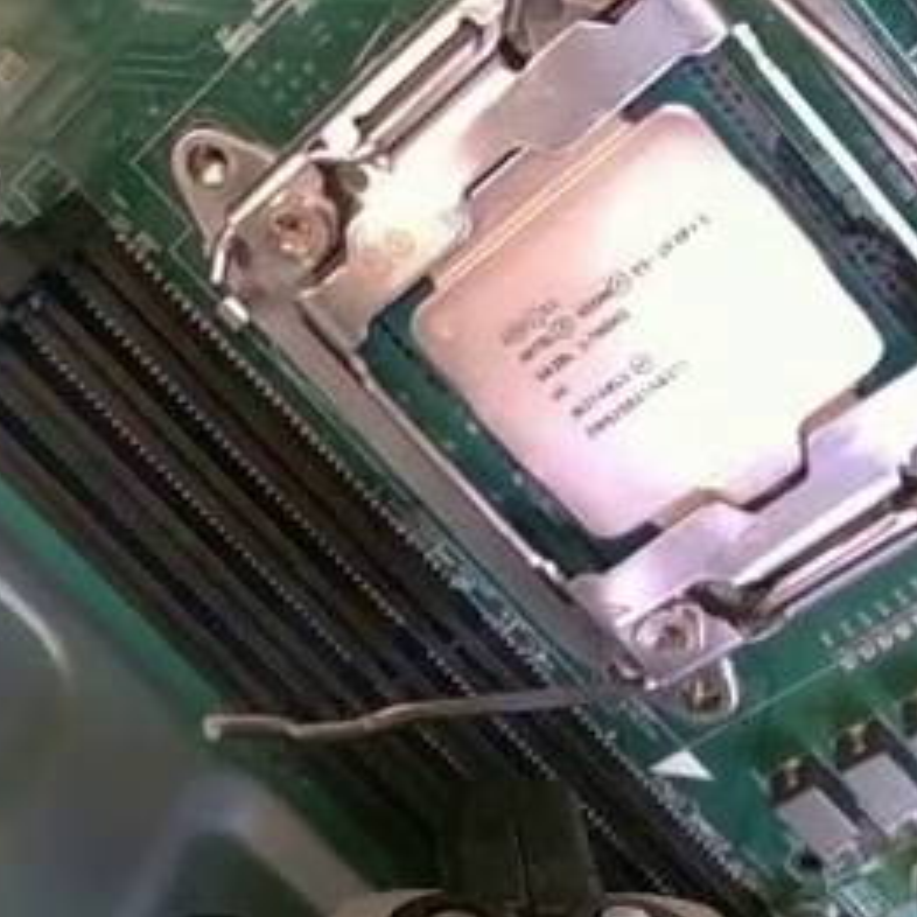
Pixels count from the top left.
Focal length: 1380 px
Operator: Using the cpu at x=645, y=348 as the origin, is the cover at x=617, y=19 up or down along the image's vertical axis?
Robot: up
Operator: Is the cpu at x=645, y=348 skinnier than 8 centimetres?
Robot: yes
